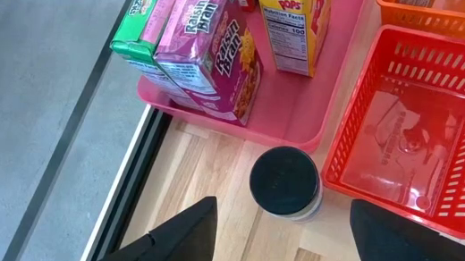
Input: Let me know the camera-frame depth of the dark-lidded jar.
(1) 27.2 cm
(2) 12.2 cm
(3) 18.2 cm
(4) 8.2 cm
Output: 3
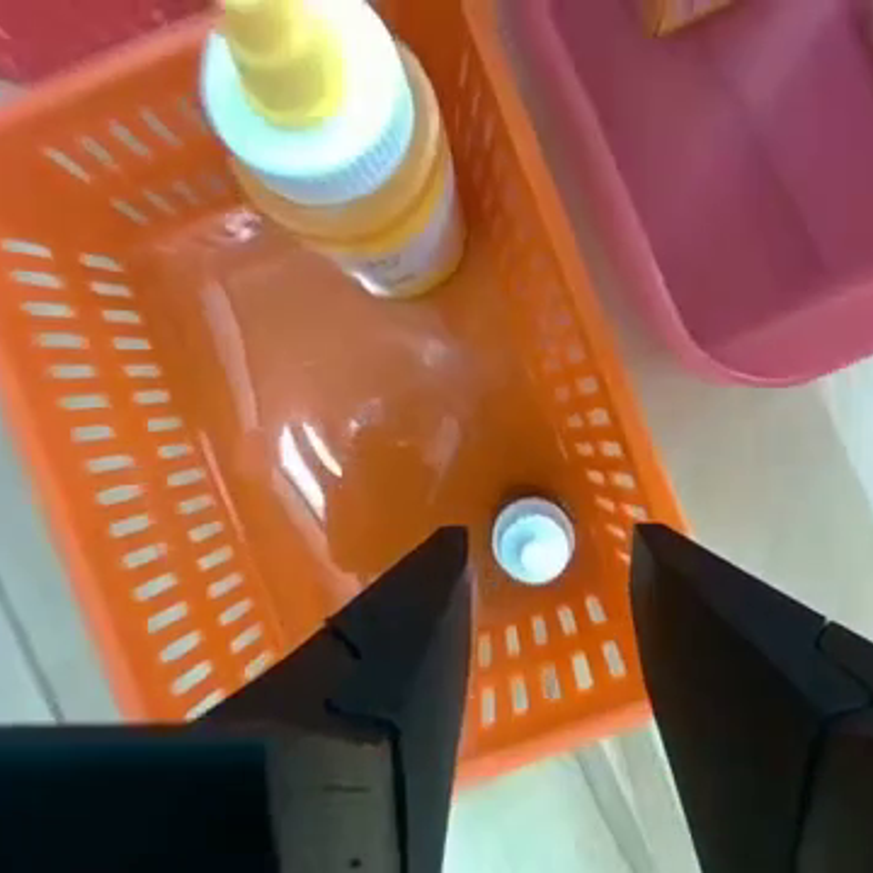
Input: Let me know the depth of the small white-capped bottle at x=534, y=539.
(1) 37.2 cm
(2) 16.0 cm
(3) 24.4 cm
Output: 2
